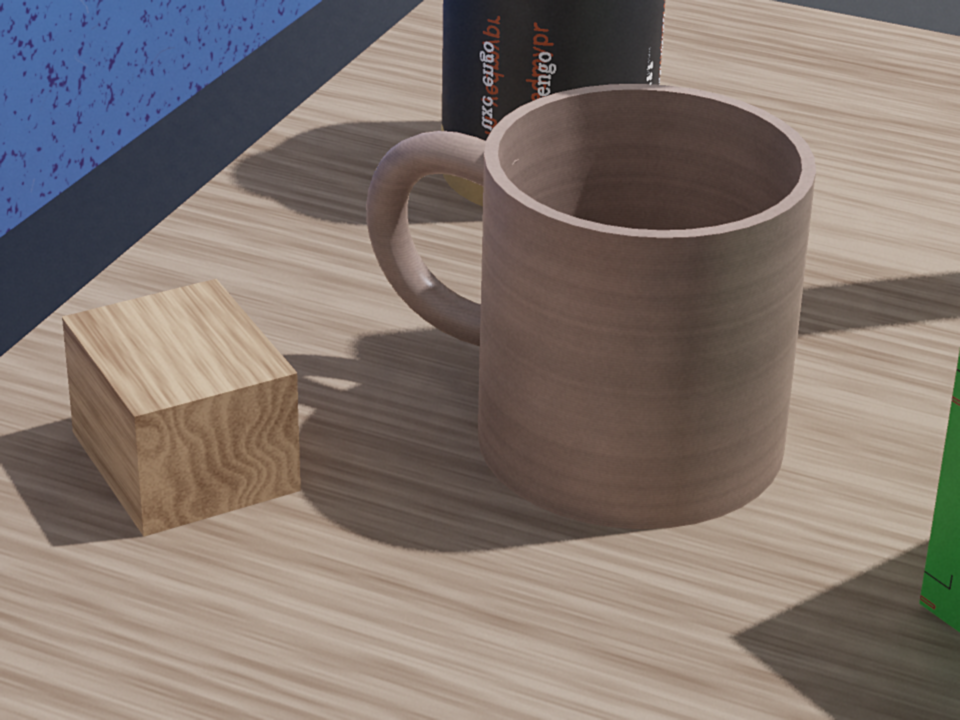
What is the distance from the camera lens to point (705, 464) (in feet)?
1.66

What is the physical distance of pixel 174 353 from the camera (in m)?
0.51

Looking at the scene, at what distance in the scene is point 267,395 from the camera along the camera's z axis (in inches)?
19.78

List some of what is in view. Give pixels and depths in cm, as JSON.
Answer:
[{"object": "mug", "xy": [621, 318], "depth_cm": 48.2}]

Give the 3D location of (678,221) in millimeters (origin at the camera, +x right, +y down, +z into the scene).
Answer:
(48, -34, 546)

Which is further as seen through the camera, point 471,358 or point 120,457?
point 471,358

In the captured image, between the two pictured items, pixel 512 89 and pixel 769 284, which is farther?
pixel 512 89

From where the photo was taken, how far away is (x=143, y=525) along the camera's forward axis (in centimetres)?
50.3

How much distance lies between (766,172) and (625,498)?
0.08 m

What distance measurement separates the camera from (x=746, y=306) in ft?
1.60

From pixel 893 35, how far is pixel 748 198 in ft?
0.76

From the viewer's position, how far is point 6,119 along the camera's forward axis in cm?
96.5

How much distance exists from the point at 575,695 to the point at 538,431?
0.07m

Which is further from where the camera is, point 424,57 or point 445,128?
point 424,57

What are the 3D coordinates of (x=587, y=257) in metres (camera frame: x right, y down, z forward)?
(0.023, -0.022, 0.476)

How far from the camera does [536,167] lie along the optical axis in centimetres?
52.9

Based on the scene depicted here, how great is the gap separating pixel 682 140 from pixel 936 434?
9.4 centimetres

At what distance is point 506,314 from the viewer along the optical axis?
501 millimetres
